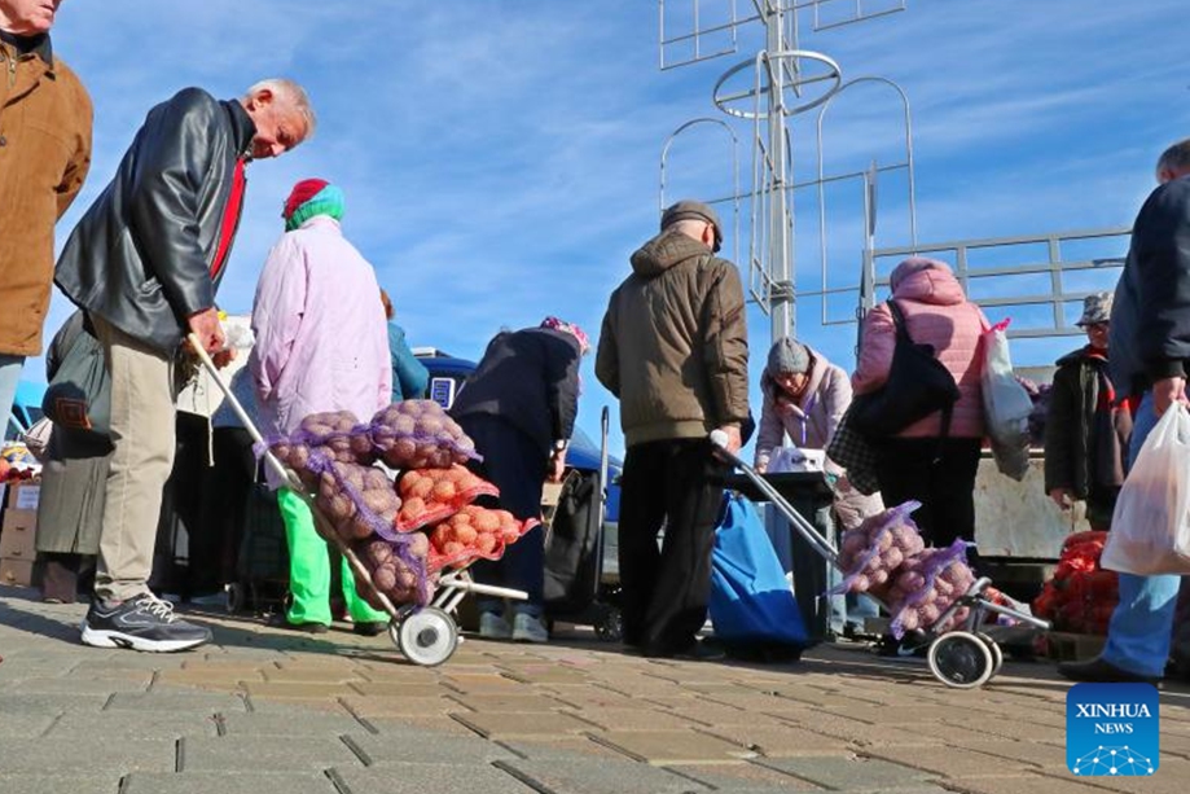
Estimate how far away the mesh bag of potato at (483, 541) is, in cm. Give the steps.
Edge pixels: (428, 547), (538, 521)
Physical size ≈ 39.1 cm
Size in pixels = sqrt((538 - 428)^2 + (547 - 521)^2) = 113 px
Focal length ≈ 1310 px
Distance = focal length * physical size / size in pixels = 1310 * 39.1 / 113 = 453.3 cm
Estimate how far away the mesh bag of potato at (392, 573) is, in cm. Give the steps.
Edge pixels: (352, 548), (428, 548)
Physical size ≈ 25.6 cm
Size in pixels = 428 - 352 = 76 px
Distance = focal length * physical size / size in pixels = 1310 * 25.6 / 76 = 441.3 cm
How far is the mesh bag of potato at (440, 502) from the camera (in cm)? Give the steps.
Edge pixels: (396, 526), (495, 487)
Physical size ≈ 36.9 cm
Size in pixels = sqrt((495 - 396)^2 + (526 - 487)^2) = 106 px
Distance = focal length * physical size / size in pixels = 1310 * 36.9 / 106 = 456.0 cm
